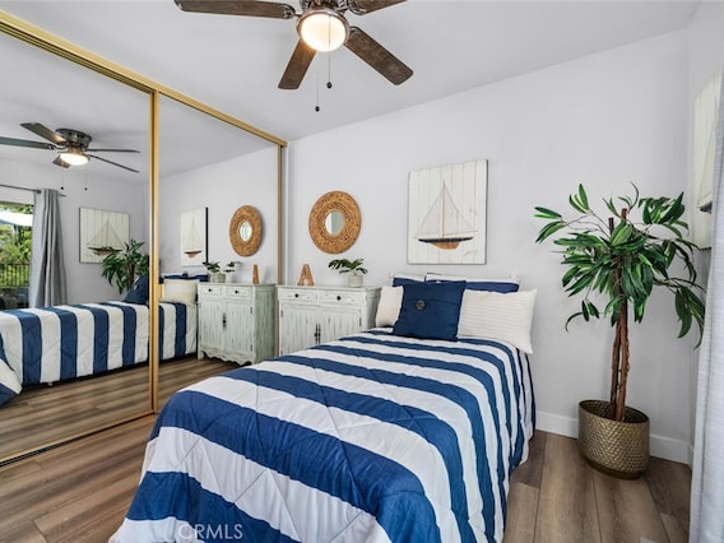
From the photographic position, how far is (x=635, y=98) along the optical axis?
225 cm

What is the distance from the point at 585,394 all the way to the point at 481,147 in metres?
1.96

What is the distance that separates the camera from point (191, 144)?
321 cm

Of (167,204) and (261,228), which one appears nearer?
(167,204)

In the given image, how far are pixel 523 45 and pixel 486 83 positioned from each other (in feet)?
1.52

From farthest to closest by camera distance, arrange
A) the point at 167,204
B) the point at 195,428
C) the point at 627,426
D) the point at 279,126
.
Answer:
1. the point at 279,126
2. the point at 167,204
3. the point at 627,426
4. the point at 195,428

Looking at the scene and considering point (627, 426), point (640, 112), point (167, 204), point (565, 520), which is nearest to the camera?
point (565, 520)

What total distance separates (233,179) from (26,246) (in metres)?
1.99

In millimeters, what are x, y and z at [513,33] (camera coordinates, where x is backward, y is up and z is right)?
(-2174, 1482, 938)

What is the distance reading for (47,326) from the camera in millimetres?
2220

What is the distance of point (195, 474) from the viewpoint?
1.23 m

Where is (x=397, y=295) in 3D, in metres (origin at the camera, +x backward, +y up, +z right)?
(-2.72, -0.19, 0.27)

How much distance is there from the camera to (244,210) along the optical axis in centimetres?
390

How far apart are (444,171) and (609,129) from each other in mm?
1124

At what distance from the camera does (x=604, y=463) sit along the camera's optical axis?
191 cm

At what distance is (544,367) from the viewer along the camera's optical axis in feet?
8.26

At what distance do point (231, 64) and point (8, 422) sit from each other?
2.73 m

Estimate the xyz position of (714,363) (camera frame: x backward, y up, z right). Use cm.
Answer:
(-99, -26, 99)

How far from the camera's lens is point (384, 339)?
7.27 feet

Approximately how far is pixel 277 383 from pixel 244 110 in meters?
2.72

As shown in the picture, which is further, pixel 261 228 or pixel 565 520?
pixel 261 228

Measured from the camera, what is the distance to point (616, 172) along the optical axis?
2.30m

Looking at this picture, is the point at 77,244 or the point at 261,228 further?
the point at 261,228
